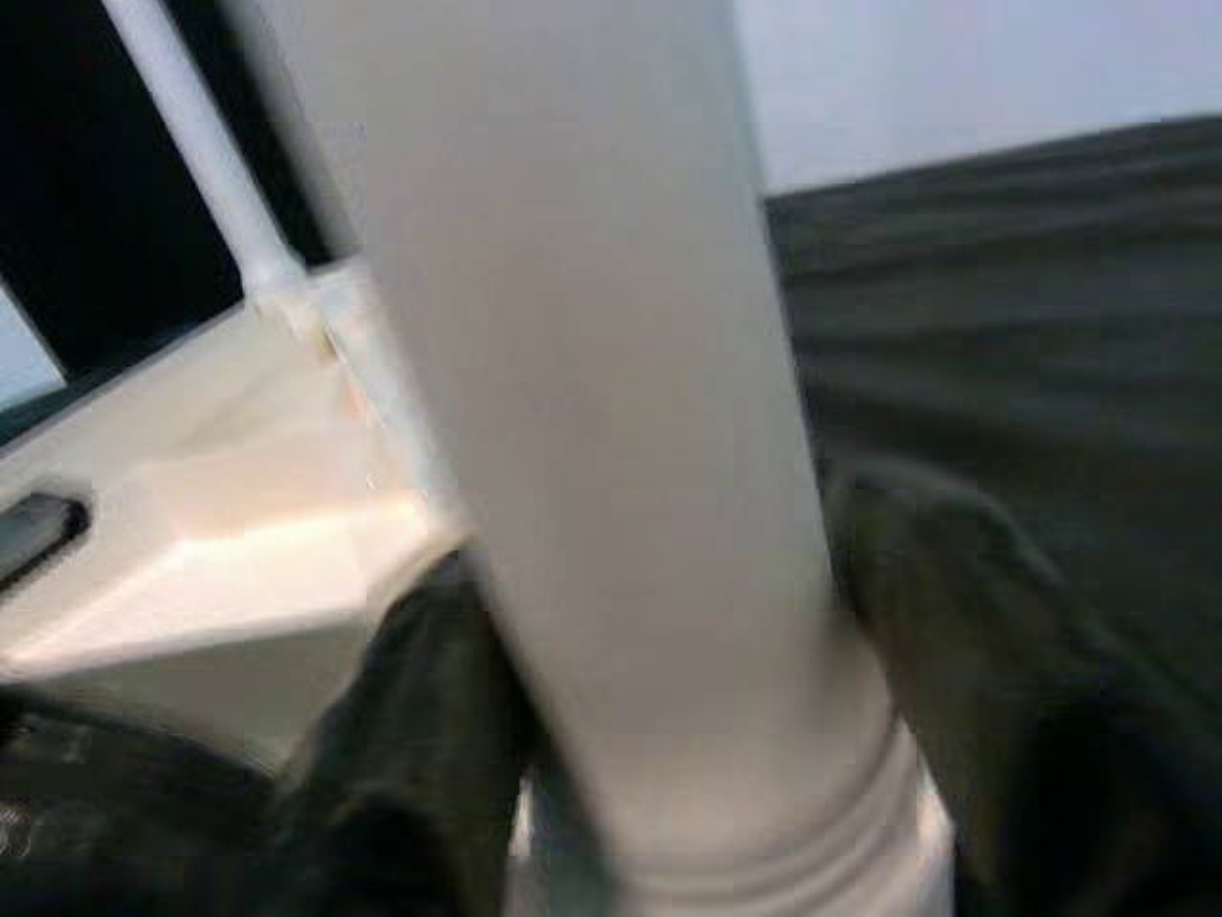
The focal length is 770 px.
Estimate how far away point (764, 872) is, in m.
0.080
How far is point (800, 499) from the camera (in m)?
0.069
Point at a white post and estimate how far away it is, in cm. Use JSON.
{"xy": [566, 249], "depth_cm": 5.6}
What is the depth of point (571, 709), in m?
0.074
